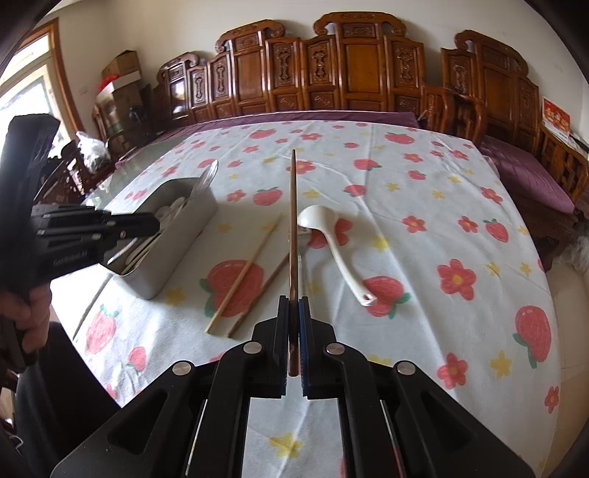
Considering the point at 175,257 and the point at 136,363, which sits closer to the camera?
the point at 136,363

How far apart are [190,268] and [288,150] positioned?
34.7 cm

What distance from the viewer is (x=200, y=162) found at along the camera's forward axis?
20.98 inches

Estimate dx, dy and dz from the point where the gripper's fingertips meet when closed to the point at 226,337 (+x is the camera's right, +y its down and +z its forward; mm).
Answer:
(-69, 54, 82)

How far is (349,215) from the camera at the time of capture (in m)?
0.307

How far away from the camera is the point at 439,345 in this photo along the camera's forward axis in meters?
0.169

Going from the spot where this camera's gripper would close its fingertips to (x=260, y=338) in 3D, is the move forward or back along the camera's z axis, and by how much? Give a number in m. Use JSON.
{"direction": "back", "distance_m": 0.041}

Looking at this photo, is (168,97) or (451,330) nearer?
(451,330)

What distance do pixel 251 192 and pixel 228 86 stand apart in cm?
135.9

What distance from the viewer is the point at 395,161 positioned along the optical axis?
399 millimetres

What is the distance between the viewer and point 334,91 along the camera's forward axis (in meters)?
1.037

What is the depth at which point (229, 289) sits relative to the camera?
25.2cm

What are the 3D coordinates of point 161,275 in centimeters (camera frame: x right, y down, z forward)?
(-17.3, 3.6, 26.0)

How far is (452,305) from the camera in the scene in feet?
0.632

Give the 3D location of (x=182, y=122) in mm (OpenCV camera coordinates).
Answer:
(-908, -1034, 1491)

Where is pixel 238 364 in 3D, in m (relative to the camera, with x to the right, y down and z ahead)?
(-0.019, 0.040, 0.069)

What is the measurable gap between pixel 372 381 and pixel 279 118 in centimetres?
126.4

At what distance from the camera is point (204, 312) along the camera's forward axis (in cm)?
23.4

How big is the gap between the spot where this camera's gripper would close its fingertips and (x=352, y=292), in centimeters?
11.5

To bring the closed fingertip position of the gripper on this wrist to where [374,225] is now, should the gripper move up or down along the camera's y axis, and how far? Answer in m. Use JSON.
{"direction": "up", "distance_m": 0.067}

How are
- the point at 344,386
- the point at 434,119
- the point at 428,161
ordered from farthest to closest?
1. the point at 434,119
2. the point at 428,161
3. the point at 344,386

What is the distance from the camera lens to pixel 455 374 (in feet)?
0.475

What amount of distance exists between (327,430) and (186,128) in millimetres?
1817

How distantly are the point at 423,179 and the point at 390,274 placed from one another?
0.750ft

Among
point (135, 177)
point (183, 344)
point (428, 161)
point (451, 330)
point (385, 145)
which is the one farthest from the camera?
point (135, 177)

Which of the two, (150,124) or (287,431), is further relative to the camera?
(150,124)

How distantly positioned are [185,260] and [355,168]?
12.89 inches
